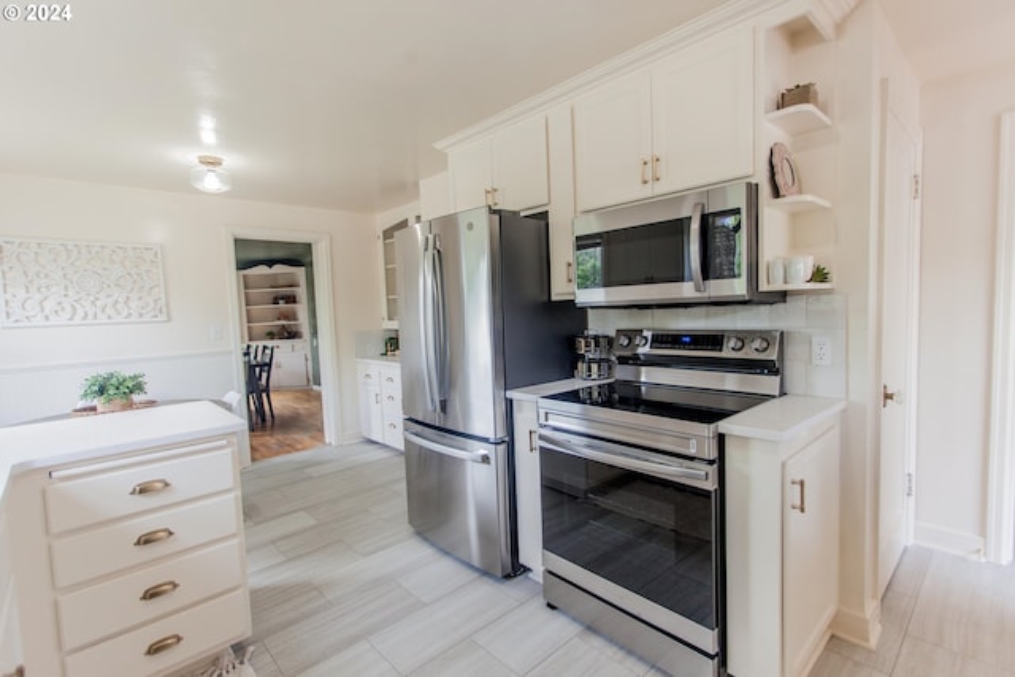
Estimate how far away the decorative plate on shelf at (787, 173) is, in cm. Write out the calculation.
Endpoints: (777, 142), (790, 196)
Physical size ≈ 20.6 cm
Apparent size = sqrt((790 - 777)^2 + (196 - 142)^2) = 56 px
Focal length ≈ 490 px
Distance from the camera = focal length * physical size / apparent size = 490 * 20.6 / 56 = 180.2 cm
